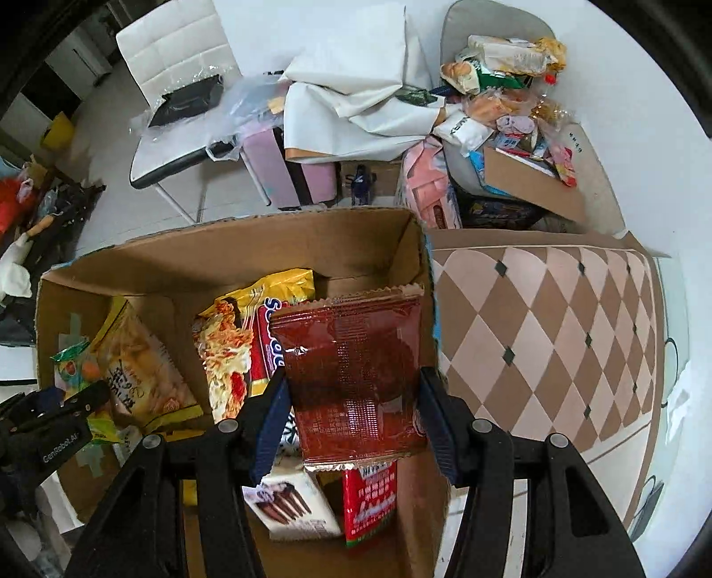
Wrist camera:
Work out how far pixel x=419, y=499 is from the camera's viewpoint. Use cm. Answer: Approximately 13.6cm
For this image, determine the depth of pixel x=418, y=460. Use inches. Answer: Approximately 5.7in
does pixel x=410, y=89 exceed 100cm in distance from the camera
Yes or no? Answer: No
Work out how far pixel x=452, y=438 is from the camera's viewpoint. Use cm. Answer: Approximately 7.2cm
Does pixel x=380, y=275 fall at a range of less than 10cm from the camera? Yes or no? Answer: No
